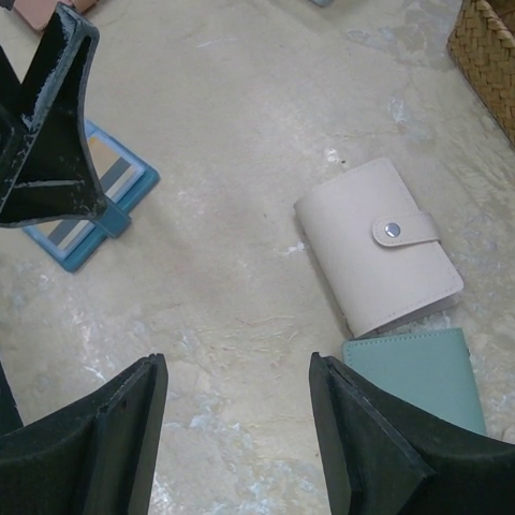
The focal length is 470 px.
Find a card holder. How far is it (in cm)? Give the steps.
Location: (392, 278)
Edges: (324, 274), (434, 221)
Span in pixels = √((434 − 324)² + (274 − 221)²) = 122 px
Actual span ≈ 7.9 cm
Depth = focal length × actual span / span in pixels = 470 × 7.9 / 122 = 30.4 cm
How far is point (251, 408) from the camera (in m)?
0.309
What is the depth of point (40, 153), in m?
0.220
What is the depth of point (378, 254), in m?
0.300
